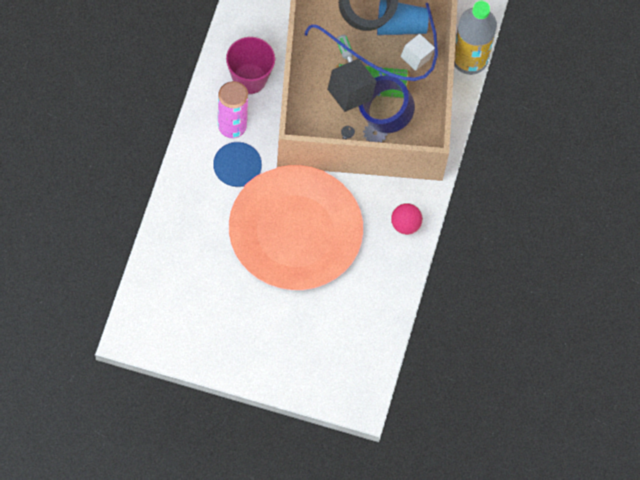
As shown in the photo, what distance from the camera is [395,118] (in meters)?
4.030

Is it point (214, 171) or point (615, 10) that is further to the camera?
point (615, 10)

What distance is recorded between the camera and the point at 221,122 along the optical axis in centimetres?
406.3

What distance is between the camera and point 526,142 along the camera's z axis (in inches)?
198.36

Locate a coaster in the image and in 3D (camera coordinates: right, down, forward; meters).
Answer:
(237,164), at (-0.148, -0.135, 4.087)

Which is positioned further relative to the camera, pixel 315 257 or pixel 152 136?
pixel 152 136

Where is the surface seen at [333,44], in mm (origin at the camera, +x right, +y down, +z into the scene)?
(25, -360, 4189)

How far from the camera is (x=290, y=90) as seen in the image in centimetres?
414.9

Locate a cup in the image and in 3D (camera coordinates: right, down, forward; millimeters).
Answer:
[404, 20], at (154, -400, 4150)

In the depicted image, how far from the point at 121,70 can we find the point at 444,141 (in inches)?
49.99

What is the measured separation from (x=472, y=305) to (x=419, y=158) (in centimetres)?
92.9

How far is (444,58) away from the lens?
13.726 ft

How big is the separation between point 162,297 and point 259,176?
281 mm

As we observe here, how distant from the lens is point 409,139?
412.2 cm

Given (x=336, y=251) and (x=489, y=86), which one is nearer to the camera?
(x=336, y=251)

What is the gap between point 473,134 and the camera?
504.0 cm

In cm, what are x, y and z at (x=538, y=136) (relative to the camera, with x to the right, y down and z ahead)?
(48.4, -22.9, 504.5)

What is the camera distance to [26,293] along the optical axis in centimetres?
484.9

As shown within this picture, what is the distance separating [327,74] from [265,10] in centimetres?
17.4
